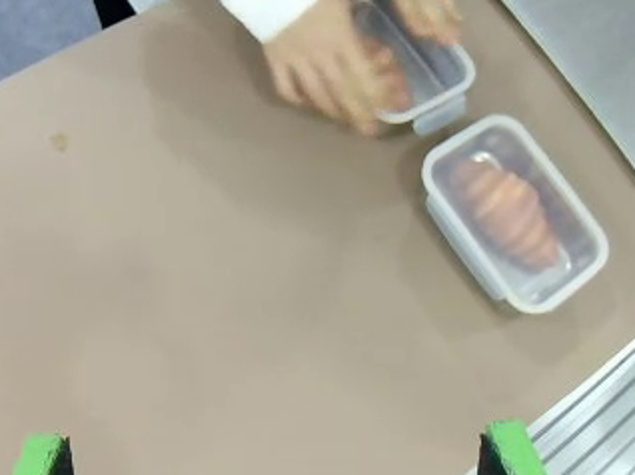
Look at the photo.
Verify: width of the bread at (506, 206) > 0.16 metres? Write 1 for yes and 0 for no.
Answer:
0
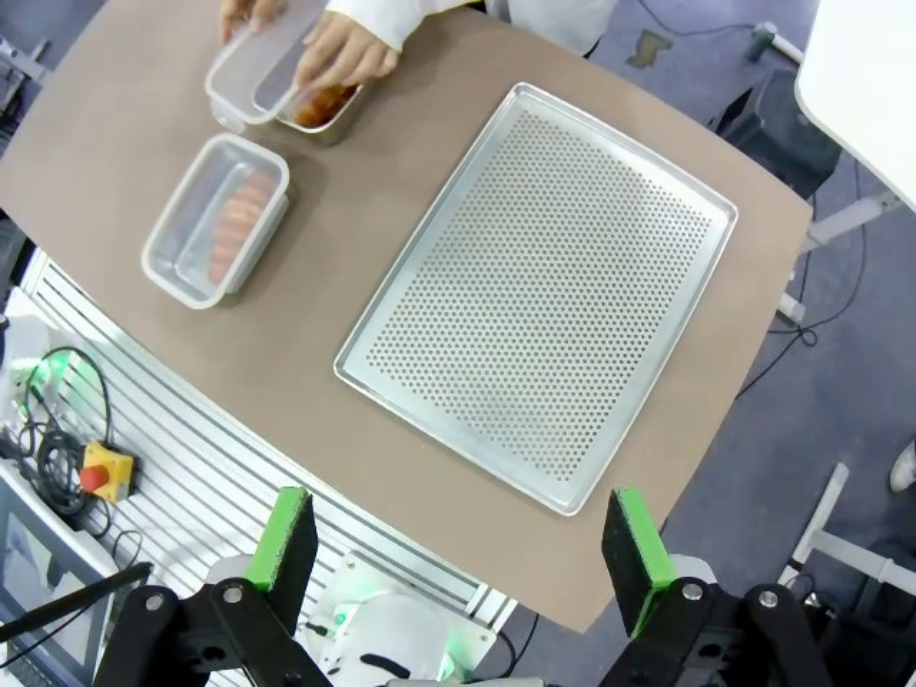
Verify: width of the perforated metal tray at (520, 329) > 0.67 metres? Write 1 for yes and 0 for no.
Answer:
0
